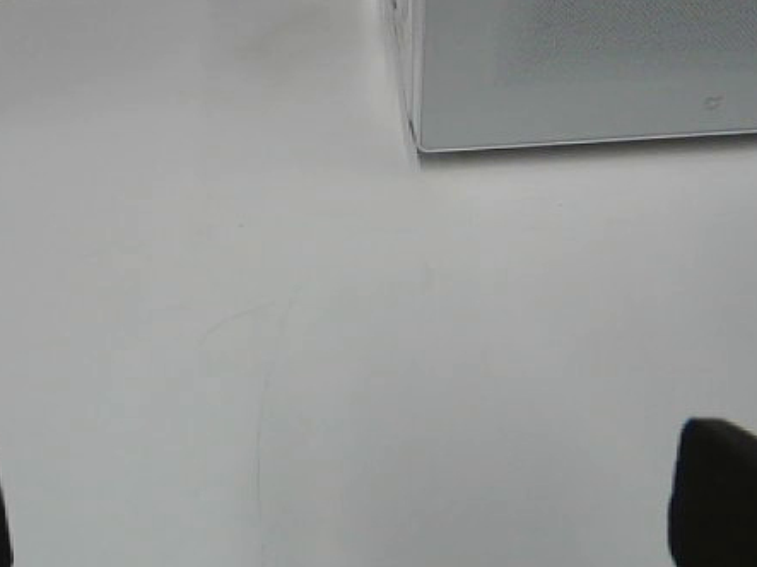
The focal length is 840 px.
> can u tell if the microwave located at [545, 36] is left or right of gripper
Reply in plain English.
With the gripper as reference, the microwave located at [545, 36] sits to the right.
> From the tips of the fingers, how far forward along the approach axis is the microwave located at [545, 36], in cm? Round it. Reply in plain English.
Looking down the gripper's axis, the fingertips are behind the microwave located at [545, 36] by 38 cm.
